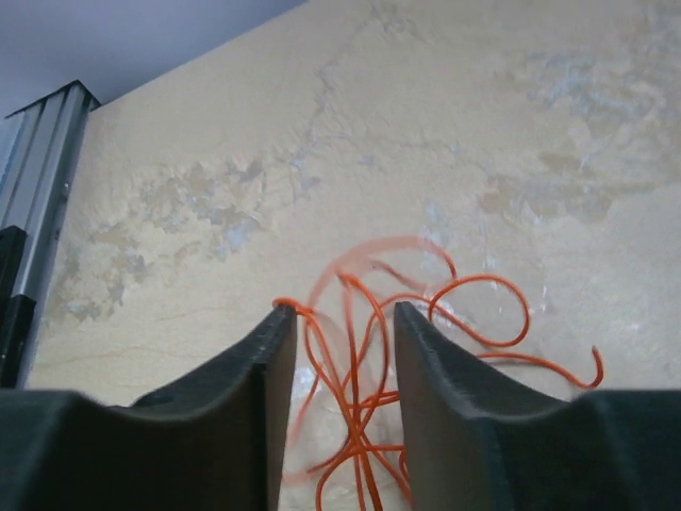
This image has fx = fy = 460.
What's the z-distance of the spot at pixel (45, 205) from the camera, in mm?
Depth: 383mm.
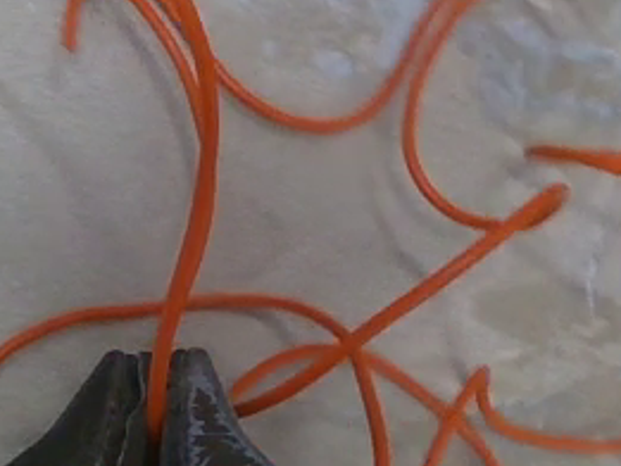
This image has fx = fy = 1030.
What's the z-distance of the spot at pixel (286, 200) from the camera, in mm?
Depth: 160mm.
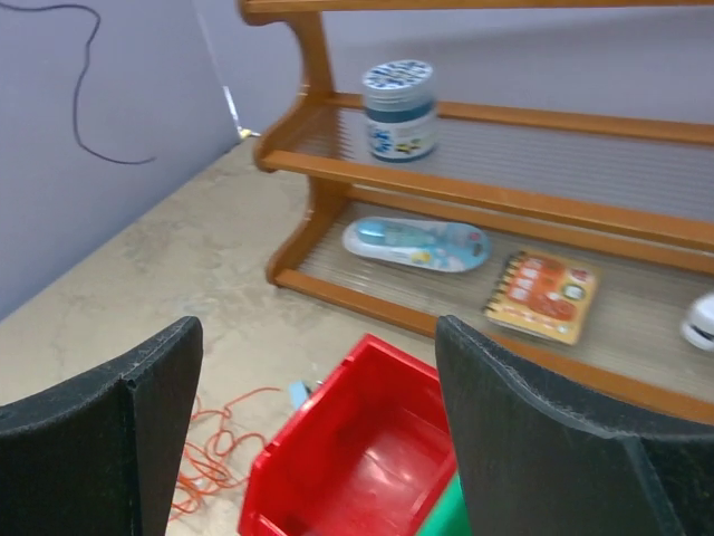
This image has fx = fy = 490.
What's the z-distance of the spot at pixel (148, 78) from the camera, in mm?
Depth: 737mm.
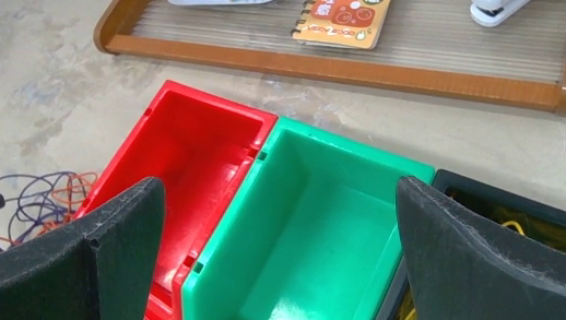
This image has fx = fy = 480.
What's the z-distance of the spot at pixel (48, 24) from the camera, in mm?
Depth: 650mm.
